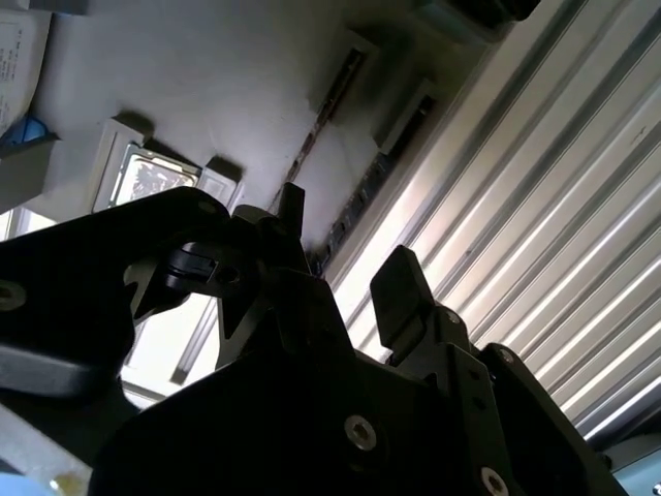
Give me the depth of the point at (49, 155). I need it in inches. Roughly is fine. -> 8 in
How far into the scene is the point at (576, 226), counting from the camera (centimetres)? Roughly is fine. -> 23 cm
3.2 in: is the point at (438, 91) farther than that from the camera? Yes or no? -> Yes
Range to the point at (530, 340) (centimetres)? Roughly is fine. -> 27 cm
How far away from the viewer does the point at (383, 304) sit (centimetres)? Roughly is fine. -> 14 cm
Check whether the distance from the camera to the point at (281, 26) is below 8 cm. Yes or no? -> No
